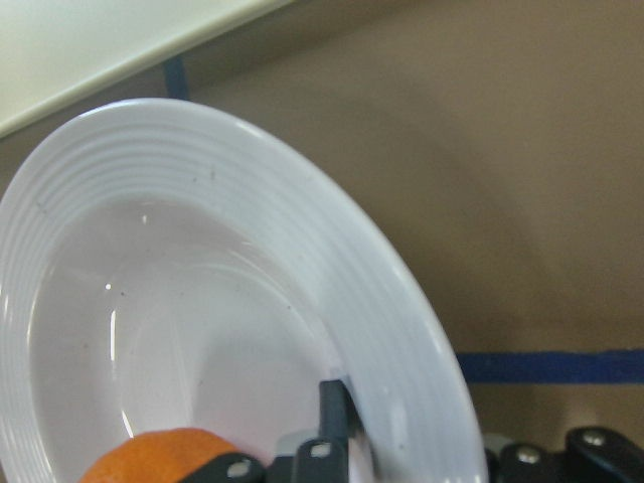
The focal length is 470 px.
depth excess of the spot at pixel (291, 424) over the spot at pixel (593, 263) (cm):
4
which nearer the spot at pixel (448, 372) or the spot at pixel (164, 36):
spot at pixel (448, 372)
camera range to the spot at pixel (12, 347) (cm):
19
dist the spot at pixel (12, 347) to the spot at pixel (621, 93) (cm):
23
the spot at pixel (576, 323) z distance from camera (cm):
13
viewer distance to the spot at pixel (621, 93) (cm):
12
